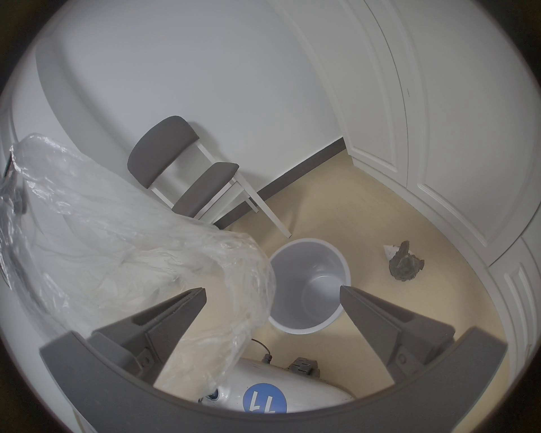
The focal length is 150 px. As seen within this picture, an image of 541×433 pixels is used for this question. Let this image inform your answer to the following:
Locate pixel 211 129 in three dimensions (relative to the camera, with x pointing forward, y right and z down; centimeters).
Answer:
(70.0, -32.6, -48.4)

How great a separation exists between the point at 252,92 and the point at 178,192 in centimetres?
76.2

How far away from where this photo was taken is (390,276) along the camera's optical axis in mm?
373

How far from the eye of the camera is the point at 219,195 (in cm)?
50.2

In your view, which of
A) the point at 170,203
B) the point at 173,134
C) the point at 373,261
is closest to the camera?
the point at 373,261

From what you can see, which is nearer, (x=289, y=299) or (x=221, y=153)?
(x=289, y=299)

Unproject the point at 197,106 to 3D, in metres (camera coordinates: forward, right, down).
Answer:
(0.605, -0.386, -0.584)

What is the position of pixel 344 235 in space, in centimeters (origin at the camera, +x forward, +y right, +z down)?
(56.5, 30.8, 7.6)

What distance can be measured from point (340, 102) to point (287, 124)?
350 millimetres

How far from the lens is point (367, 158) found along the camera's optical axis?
0.565 metres

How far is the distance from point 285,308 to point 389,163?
2.099 feet

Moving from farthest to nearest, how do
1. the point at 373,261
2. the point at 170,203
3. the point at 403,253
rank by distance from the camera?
the point at 170,203 → the point at 373,261 → the point at 403,253

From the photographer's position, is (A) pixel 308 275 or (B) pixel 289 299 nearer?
(B) pixel 289 299

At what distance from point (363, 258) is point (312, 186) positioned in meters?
0.535

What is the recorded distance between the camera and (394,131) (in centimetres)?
32.9

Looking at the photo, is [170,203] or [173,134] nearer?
[173,134]

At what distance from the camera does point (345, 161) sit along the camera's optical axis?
2.756ft

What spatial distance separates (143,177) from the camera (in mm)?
576

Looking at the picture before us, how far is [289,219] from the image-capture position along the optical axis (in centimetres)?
80.2

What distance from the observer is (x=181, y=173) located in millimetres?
810

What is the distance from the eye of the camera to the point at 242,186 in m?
0.509

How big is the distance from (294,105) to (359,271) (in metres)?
0.880

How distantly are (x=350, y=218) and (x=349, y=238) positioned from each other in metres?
0.100
